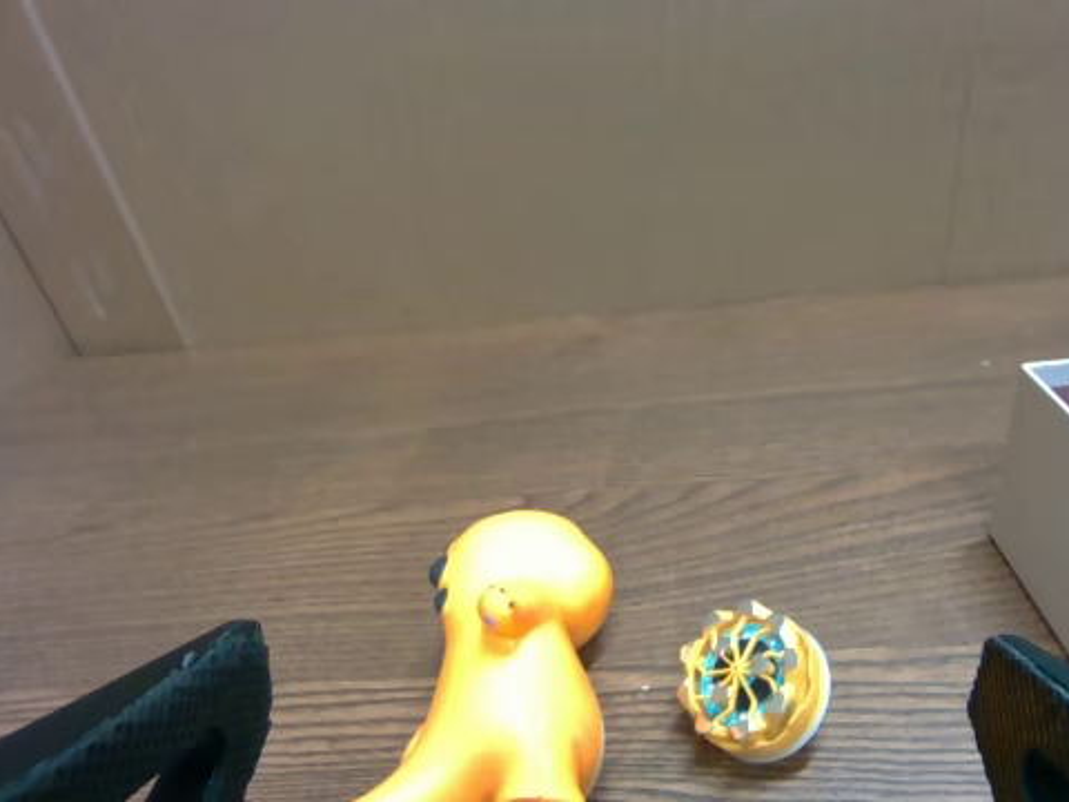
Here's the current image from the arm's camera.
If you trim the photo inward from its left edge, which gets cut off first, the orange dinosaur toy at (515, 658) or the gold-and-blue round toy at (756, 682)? the orange dinosaur toy
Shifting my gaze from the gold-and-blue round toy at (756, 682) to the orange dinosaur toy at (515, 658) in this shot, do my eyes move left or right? left
